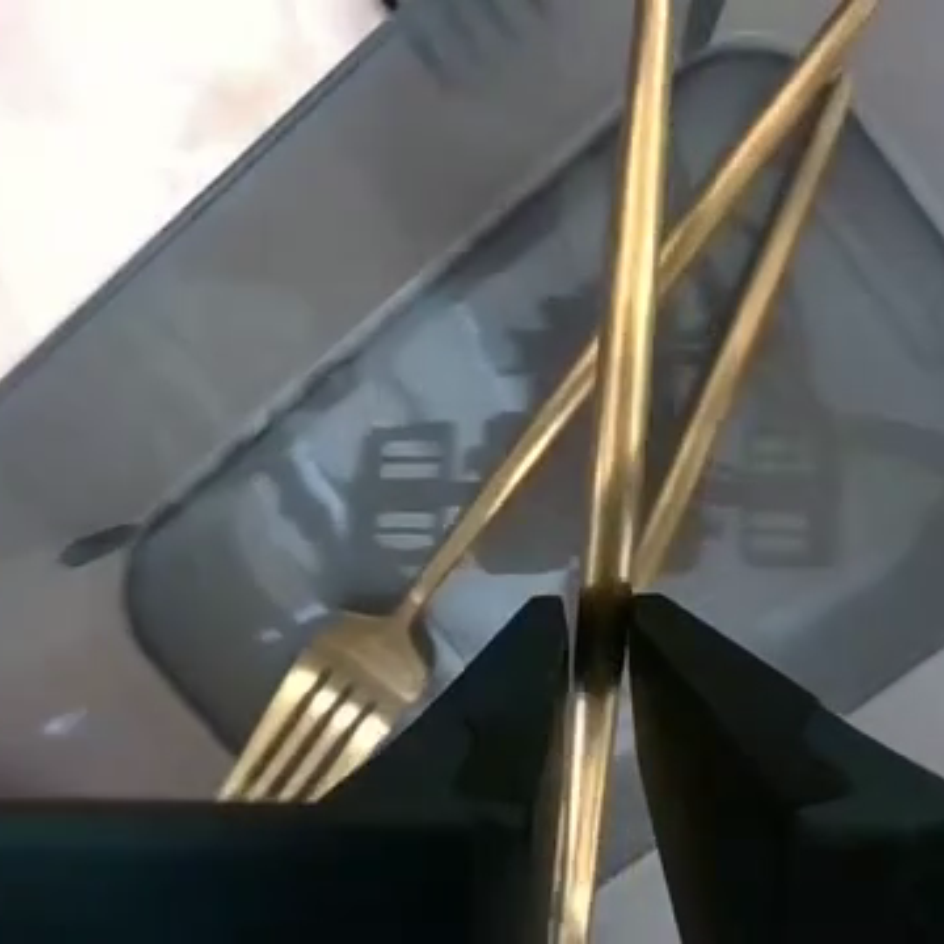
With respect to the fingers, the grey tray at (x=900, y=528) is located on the right.
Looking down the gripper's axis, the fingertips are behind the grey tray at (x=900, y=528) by 6.1 cm.
